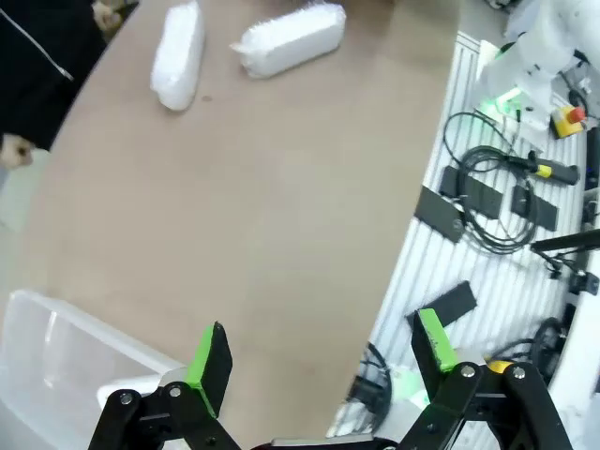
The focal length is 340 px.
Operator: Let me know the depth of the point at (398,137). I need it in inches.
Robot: The depth is 19.8 in.
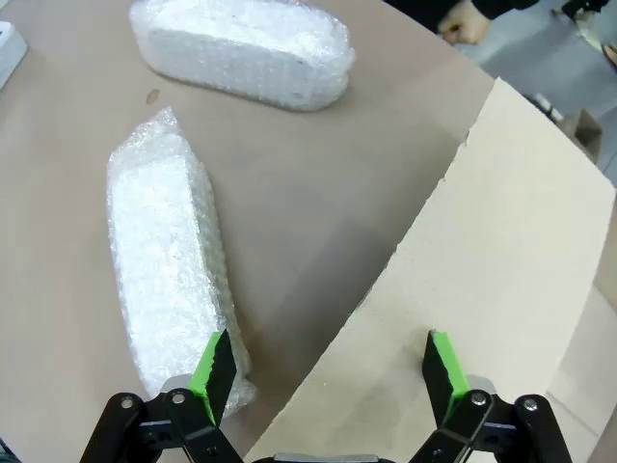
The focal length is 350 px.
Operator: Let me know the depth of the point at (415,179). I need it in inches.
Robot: The depth is 10.8 in.
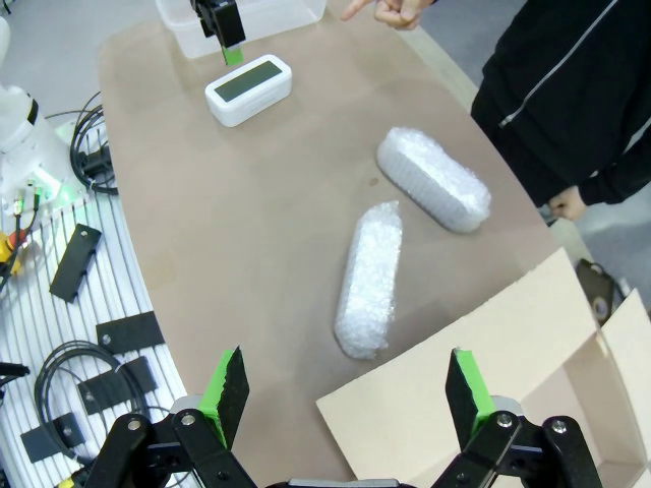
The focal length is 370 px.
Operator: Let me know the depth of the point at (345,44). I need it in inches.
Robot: The depth is 25.2 in.
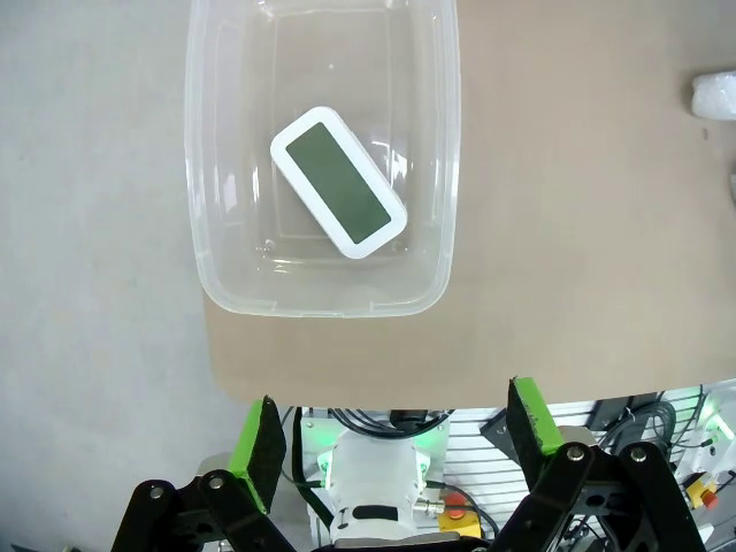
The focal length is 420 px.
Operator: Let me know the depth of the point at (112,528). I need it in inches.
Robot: The depth is 69.4 in.
